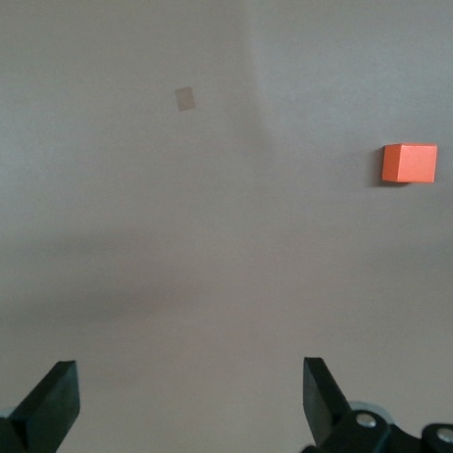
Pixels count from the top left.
Input: how do i move the hand so it points straight at the orange cube, left/right and up/down
A rough figure will do. Answer in a sentence.
Output: To face the orange cube head-on, the hand should translate 259 mm to the right and 112 mm up.
Input: How far away along the pointing direction is the orange cube from the gripper fingertips? A rough figure will do. Answer in a sentence.
Output: The forward distance from the fingertips along the gripper's axis to the orange cube is 338 mm.
